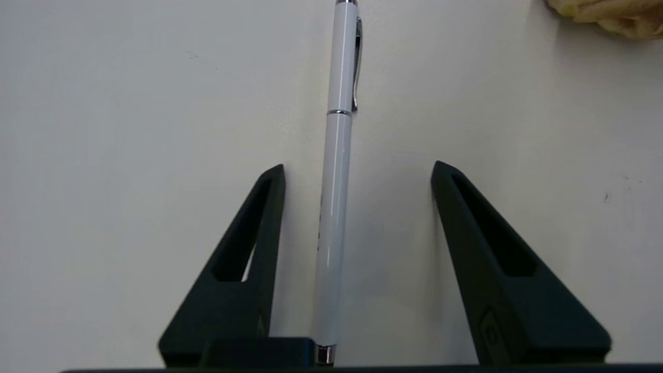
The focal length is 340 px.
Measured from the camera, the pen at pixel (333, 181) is 10.9 centimeters away.
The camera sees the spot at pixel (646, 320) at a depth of 10.5 centimeters.
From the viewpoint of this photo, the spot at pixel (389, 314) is 10.6 centimeters away.
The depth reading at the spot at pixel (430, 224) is 10.9 centimeters.
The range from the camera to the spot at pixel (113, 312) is 10.6 centimeters.
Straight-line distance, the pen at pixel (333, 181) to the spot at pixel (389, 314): 4.6 centimeters.
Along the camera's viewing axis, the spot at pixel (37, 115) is 11.1 centimeters out.
